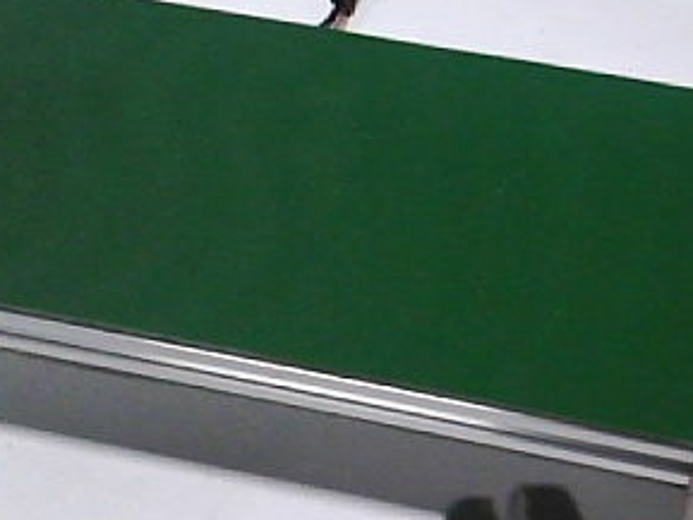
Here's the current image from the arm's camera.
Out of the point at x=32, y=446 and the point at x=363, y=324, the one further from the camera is the point at x=32, y=446.
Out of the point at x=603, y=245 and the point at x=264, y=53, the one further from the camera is the point at x=264, y=53.
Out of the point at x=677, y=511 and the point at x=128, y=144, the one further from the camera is the point at x=128, y=144.
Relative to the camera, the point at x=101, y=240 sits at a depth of 0.387 m.
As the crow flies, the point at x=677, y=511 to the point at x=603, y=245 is 0.086 m.
